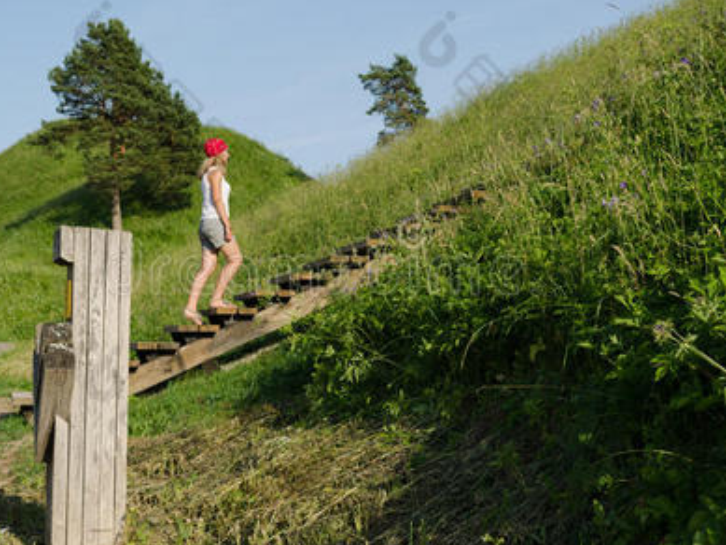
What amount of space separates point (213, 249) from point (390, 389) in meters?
3.70

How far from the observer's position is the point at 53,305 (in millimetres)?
26313

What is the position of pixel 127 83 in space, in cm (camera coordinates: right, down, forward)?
(-1023, -824, 3043)

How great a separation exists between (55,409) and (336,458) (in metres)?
1.81

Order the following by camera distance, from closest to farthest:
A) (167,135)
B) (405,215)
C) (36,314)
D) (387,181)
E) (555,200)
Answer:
(555,200), (405,215), (387,181), (36,314), (167,135)

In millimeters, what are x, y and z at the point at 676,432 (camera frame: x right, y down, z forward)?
(1366, 696, 3232)

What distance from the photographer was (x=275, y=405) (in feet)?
20.8

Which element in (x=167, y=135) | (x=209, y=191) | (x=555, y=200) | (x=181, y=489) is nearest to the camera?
(x=181, y=489)

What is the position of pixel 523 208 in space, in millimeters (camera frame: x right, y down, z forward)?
(1212, -490, 5497)

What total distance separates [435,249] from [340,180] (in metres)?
12.0

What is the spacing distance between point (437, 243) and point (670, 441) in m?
3.42

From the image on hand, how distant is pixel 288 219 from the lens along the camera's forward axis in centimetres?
1660

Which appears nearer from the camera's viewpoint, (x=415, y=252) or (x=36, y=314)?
(x=415, y=252)

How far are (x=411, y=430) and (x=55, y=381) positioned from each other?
2.22m

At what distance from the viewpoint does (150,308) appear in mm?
13593

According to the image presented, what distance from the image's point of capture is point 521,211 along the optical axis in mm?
5813

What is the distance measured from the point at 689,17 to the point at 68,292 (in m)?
11.3

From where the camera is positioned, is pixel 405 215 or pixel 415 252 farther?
pixel 405 215

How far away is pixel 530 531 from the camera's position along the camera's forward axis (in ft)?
11.0

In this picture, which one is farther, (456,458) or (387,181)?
(387,181)

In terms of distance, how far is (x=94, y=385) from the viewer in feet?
13.9

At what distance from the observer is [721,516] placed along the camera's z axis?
2.56 m

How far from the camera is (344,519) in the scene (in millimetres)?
4103
